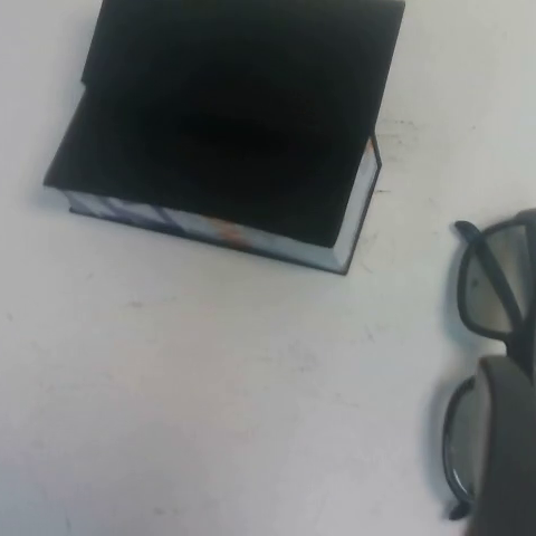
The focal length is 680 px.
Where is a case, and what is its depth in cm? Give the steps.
Position in the image: (225, 124)
Edge pixels: (84, 71), (375, 138)
Size in the image = √((375 − 84)² + (138 − 71)²) = 299 px
True size ≈ 16.1 cm
Distance = focal length × true size / size in the image = 680 × 16.1 / 299 = 36.6 cm
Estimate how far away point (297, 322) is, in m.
0.354
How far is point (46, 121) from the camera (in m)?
0.432
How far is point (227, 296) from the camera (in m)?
0.367
